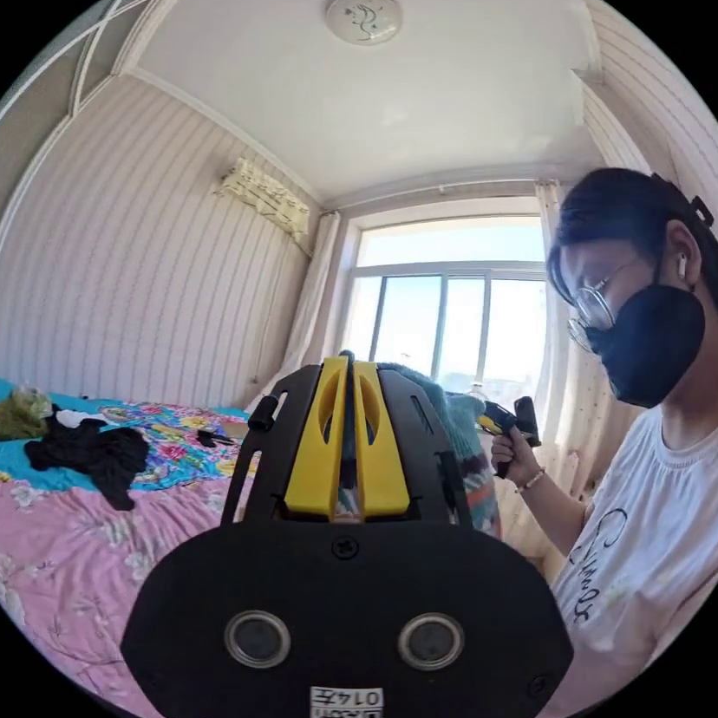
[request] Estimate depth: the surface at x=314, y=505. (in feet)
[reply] 0.2 feet
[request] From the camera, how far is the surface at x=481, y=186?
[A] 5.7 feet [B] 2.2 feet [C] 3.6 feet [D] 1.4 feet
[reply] A
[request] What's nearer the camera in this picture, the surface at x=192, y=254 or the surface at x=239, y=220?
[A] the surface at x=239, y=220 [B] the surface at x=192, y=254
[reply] B
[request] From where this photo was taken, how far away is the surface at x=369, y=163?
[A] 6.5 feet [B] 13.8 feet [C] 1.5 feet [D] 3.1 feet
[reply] A
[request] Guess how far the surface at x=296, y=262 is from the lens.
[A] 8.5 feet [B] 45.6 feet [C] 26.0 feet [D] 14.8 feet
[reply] A
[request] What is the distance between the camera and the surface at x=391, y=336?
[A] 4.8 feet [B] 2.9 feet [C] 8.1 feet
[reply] C
